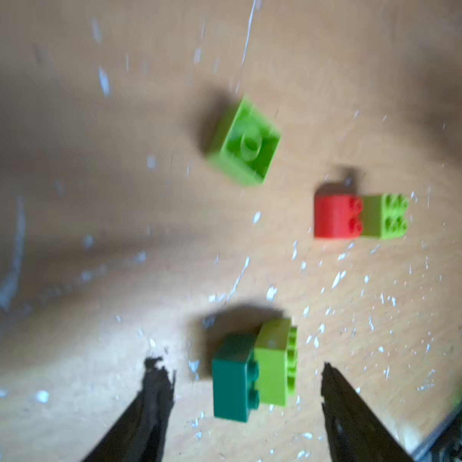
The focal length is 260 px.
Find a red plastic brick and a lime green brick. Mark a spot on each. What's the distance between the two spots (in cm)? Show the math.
Red plastic brick: at (337, 209), depth: about 19.8 cm
Lime green brick: at (275, 350), depth: about 15.0 cm
Offset across the image: about 9.7 cm
Depth offset = 19.8 - 15.0 = 4.8 cm
Straight-line distance = sqrt(offset across the image^2 + depth offset^2) = sqrt(9.7^2 + 4.8^2) = 10.8 cm
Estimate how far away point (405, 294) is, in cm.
30.4
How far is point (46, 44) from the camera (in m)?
0.112
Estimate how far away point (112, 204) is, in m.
0.130
